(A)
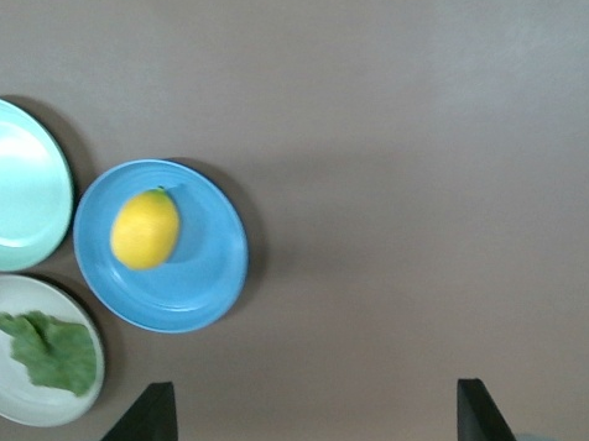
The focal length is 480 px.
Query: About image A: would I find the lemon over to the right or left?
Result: left
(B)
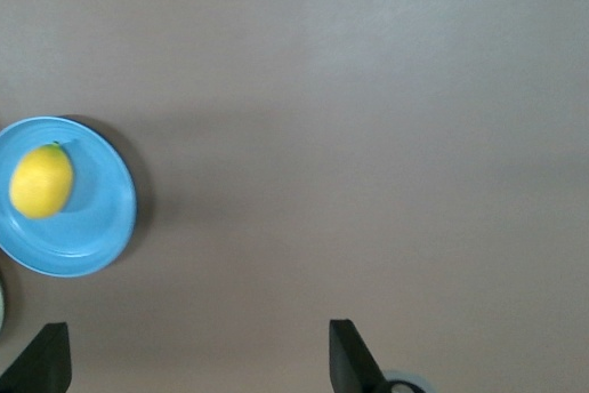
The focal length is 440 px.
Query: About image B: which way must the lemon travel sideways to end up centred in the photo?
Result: right
